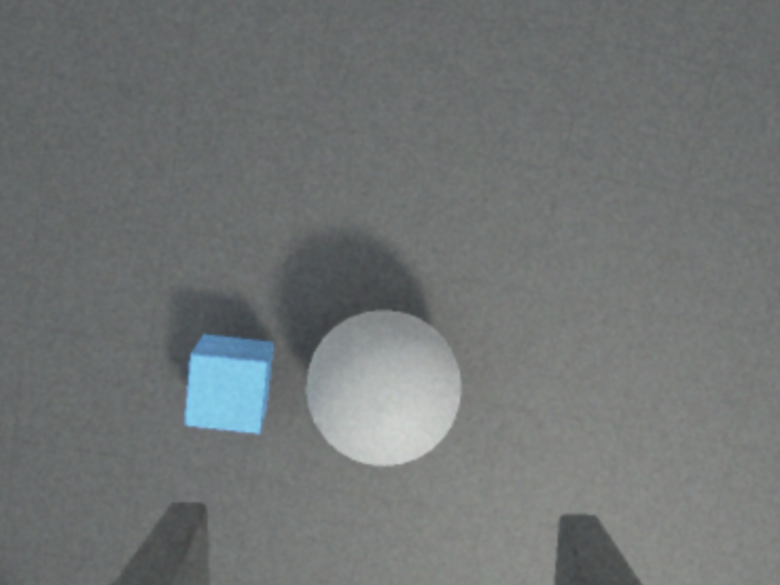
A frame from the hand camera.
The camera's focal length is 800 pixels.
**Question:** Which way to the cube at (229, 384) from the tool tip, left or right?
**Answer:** left

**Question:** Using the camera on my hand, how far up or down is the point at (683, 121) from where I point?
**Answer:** up by 6.6 centimetres

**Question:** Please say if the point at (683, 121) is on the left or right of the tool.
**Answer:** right

